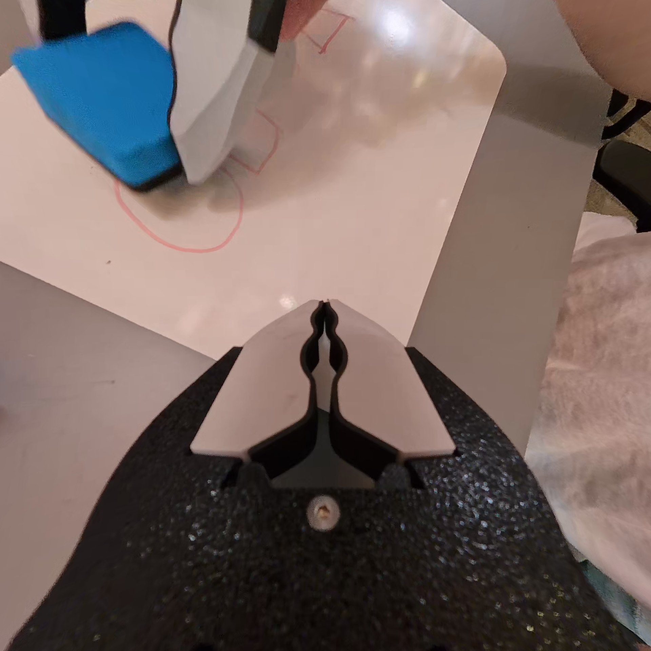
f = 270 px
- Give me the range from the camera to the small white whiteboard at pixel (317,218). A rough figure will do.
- Somewhere near 16 centimeters.
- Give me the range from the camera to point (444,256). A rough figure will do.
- Somewhere near 18 centimeters.
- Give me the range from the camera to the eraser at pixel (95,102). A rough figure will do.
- Somewhere near 10 centimeters.
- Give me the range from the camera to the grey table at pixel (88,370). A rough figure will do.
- Somewhere near 12 centimeters.
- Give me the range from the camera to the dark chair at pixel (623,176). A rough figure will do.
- Somewhere near 35 centimeters.
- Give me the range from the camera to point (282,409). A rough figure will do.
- Somewhere near 7 centimeters.
